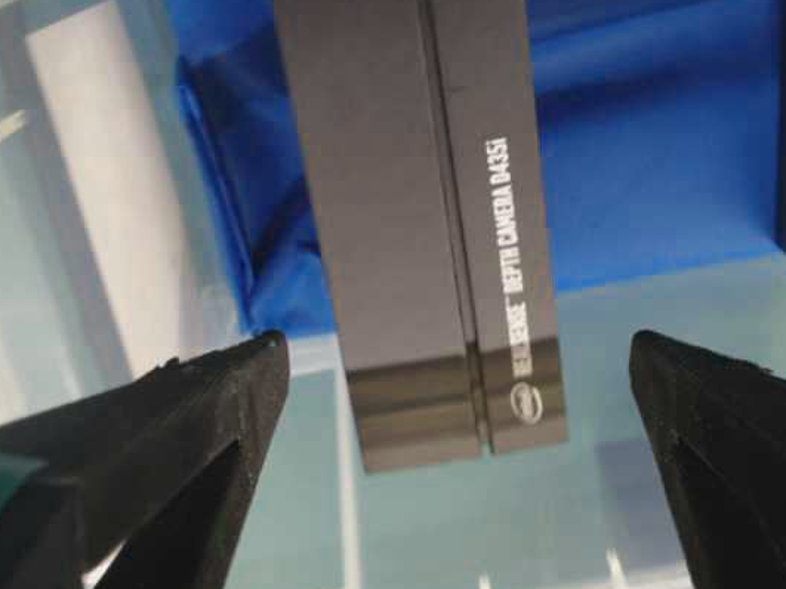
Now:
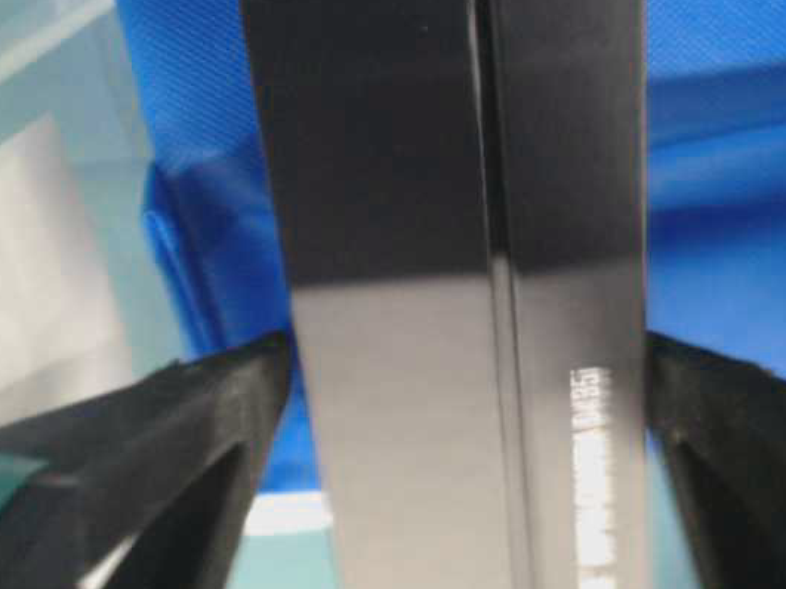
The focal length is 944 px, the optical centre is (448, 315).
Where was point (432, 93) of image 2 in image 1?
out of view
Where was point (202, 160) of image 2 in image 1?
[215, 54]
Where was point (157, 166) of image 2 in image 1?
[183, 58]
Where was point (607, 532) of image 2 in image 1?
[522, 268]
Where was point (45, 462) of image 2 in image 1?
on the gripper
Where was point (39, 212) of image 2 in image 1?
[111, 61]
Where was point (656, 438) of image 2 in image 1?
on the gripper
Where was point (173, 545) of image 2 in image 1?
on the gripper
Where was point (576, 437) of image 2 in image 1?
[494, 193]
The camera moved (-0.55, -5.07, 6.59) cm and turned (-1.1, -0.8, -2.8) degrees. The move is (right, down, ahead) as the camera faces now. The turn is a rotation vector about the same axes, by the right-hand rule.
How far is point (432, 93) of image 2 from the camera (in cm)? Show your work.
Match in image 1: out of view, so can't triangulate
Depth by eye ≈ 12.5 cm
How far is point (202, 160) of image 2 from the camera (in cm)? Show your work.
Match in image 1: (215, 54)
Lens distortion: small
With the camera's turn undone = (215, 54) rotated by (1.1, 0.8, 2.8) degrees = (241, 24)
Shift in y = 24 - 160 = -136 px
Pixels from centre = 24 - 315 = -291 px
Depth = (focal length × move down - pixels from centre × move ahead) / shift = (944 × (-5.07) - (-291) × 6.59) / (-136) = (-4786.08 - (-1917.69)) / (-136) = -2868.39 / (-136) = 21.1 cm
